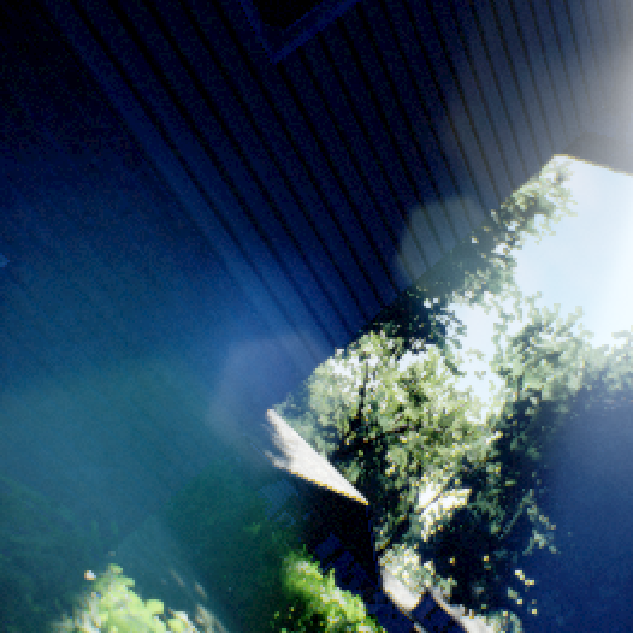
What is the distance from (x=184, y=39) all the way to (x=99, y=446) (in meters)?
2.60

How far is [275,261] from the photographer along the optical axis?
5.30 metres

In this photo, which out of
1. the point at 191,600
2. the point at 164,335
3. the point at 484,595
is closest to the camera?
the point at 164,335

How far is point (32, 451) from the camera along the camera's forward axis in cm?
491

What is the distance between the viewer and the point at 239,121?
4782mm

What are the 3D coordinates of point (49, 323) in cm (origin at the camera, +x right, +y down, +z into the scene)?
(-155, 4, 465)

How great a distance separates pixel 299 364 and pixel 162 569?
1272 cm

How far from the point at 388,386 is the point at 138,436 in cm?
5937

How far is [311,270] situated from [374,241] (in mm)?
551

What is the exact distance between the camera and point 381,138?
537 cm

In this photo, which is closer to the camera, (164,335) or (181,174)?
(181,174)

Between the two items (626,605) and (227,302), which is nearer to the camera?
(227,302)

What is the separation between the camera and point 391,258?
5835 mm

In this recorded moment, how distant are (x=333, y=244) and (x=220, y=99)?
1.34 metres

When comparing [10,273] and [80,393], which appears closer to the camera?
[10,273]

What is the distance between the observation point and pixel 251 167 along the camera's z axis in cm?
494

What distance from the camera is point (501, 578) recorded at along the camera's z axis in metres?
65.4

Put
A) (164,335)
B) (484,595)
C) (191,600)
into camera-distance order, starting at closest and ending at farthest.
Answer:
(164,335)
(191,600)
(484,595)

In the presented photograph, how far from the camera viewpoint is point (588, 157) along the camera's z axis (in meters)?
6.65

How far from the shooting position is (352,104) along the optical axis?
203 inches

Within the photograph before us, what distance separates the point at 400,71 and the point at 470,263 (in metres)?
31.9

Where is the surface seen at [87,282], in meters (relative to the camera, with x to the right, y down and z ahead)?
(-1.34, -0.20, 4.68)

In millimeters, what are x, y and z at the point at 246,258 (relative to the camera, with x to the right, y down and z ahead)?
(-451, -384, 5179)
